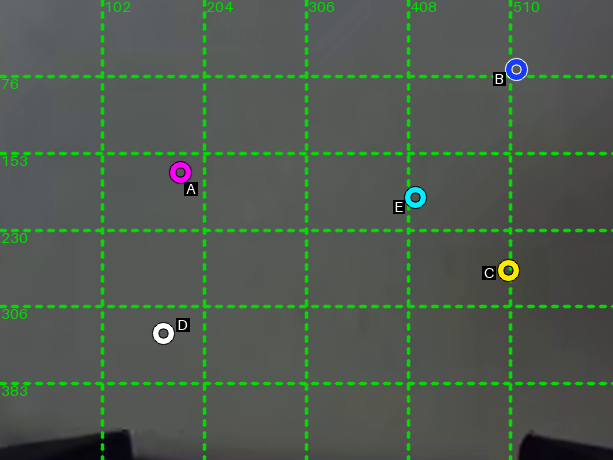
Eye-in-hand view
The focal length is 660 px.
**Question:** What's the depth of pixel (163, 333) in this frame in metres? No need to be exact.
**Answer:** Pixel (163, 333) appears at a camera distance of 0.34m.

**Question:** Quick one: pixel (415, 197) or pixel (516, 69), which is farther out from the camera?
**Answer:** Comparing pixel (415, 197) and pixel (516, 69), the more distant object is pixel (415, 197).

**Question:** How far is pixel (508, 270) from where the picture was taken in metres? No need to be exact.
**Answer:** Pixel (508, 270) is at a depth of 0.29m.

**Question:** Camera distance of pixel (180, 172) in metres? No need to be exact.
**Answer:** The z-distance from the camera to pixel (180, 172) is 0.28m.

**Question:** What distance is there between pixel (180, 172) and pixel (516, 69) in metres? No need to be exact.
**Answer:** The distance from pixel (180, 172) to pixel (516, 69) is 0.15m.

